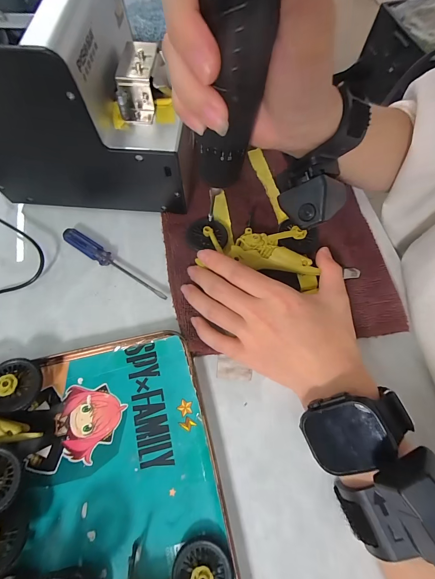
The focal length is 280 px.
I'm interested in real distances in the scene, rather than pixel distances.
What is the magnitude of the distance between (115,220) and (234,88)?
0.627 ft

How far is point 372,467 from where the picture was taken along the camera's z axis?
167 mm

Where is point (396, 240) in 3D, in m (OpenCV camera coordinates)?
(0.181, -0.050, 0.289)

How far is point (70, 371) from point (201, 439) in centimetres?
12.1

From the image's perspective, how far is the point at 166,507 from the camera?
7.76 inches

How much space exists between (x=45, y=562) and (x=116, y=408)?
0.318 feet

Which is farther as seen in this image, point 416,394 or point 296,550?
point 416,394

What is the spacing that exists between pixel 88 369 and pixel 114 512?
0.336 ft

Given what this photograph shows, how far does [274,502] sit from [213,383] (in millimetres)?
91

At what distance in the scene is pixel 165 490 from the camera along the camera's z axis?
201 millimetres

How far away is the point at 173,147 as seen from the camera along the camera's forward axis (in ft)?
0.688

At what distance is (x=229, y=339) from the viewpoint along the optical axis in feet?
0.723

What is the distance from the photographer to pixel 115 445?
8.31 inches

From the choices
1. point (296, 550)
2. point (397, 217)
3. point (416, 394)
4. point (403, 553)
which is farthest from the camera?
point (397, 217)

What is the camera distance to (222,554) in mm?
181

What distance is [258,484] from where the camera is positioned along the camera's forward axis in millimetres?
205

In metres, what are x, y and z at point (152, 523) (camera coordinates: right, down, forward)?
(-0.046, 0.162, 0.194)

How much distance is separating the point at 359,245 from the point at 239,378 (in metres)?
0.166

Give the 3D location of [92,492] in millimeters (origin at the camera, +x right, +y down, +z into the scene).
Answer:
(-89, 145, 199)

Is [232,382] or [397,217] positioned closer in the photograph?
[232,382]

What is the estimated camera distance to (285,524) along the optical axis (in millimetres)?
197

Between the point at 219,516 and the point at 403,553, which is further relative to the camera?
the point at 219,516

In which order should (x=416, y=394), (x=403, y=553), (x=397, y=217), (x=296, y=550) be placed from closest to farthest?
(x=403, y=553) → (x=296, y=550) → (x=416, y=394) → (x=397, y=217)
